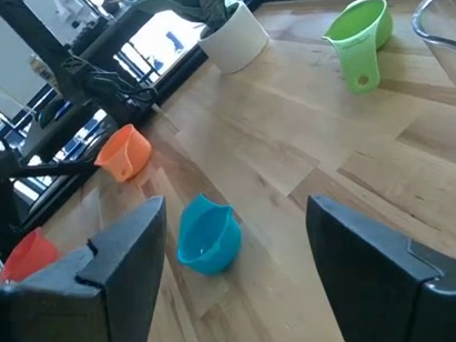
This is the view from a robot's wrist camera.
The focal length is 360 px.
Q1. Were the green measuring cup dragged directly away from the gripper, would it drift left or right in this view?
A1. right

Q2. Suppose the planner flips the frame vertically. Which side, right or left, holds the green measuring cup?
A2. right

